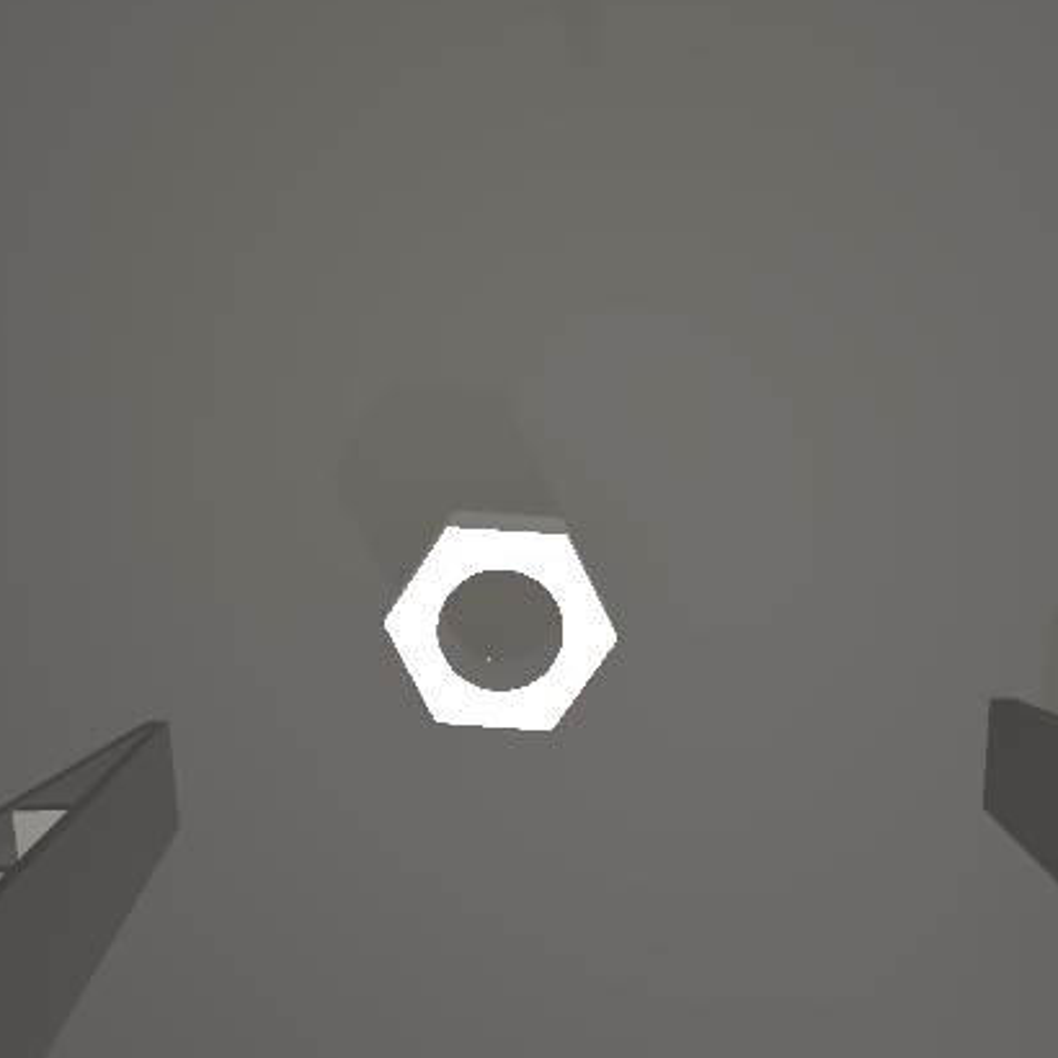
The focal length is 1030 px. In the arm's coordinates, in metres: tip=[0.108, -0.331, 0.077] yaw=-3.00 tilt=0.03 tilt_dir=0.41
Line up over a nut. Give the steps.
Nut: at (512, 679)
Where the gripper would land: (550, 603)
Offset right in the picture: about -0.009 m
Offset up in the picture: about -0.012 m
Picture right, in the arm's axes = (cos(yaw), sin(yaw)) = (cos(-3.00), sin(-3.00)) = (-0.990, -0.141)
Picture up, in the arm's axes = (-sin(yaw), cos(yaw)) = (0.141, -0.990)
Move = offset right * picture right + offset up * picture up = -0.009 * (-0.990, -0.141) + (-0.012) * (0.141, -0.990) = (0.007, 0.013) m
New position = tip + move = (0.108, -0.331) + (0.007, 0.013) = (0.115, -0.318) m
Distance to move = sqrt(0.007^2 + 0.013^2) = 0.015 m
Lined up before the move (within 0.02 m)? 0.015 < 0.02, so yes
